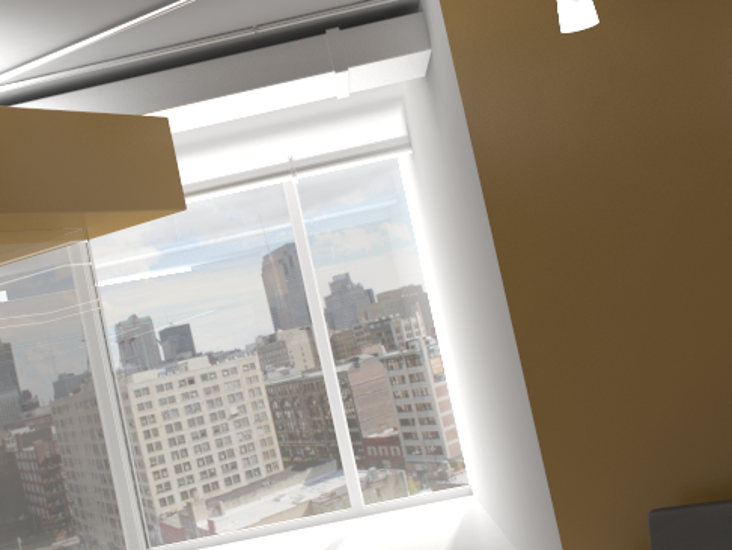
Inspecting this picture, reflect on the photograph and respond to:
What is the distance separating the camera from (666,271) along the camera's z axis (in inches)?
326

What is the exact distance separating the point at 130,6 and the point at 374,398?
29.7ft

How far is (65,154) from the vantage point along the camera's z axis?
8640 millimetres

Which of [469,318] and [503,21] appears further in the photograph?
[469,318]

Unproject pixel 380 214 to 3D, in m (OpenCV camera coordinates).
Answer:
(0.17, -0.76, 16.94)

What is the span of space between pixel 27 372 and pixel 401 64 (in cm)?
378

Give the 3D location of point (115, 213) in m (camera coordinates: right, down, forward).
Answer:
(-1.72, -0.42, 9.03)

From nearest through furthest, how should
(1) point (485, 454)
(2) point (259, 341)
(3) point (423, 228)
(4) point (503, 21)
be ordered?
1. (4) point (503, 21)
2. (1) point (485, 454)
3. (3) point (423, 228)
4. (2) point (259, 341)

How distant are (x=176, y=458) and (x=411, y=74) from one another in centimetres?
760

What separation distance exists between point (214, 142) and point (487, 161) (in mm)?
5884

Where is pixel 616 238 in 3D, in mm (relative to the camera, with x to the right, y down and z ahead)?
(1531, -223, 8429)

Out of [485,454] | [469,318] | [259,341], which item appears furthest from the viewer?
[259,341]

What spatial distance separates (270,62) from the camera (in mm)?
10051

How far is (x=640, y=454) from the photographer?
8437 millimetres

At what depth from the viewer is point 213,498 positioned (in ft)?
54.9

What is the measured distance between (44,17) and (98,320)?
221cm

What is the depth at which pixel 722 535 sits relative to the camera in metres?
7.80

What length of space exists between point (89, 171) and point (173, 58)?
1.67 m

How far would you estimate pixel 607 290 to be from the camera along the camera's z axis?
8.47 m

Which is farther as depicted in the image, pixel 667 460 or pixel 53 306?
pixel 53 306

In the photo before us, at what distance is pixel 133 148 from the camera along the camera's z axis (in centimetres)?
928

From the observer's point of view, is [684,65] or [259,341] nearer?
[684,65]

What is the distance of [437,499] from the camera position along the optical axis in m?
16.7
